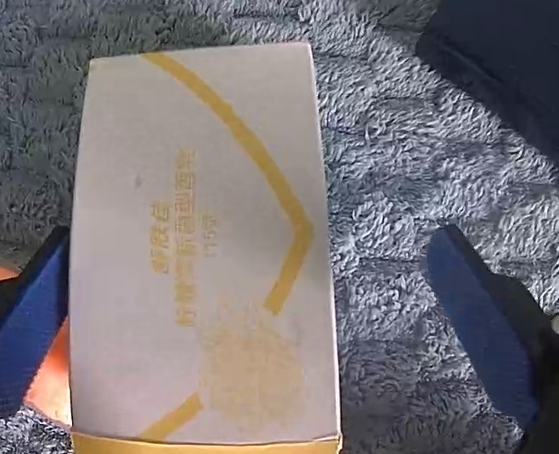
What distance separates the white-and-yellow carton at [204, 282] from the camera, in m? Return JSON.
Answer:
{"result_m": 0.098}
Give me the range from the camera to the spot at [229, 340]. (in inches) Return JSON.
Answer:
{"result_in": 3.8}
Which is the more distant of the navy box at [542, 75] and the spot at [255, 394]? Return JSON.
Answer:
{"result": "navy box at [542, 75]"}
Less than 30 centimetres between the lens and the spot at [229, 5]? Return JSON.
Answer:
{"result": true}
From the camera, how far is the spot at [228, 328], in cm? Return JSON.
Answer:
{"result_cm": 9.7}
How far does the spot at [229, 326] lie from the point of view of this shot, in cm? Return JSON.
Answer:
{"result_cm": 9.7}
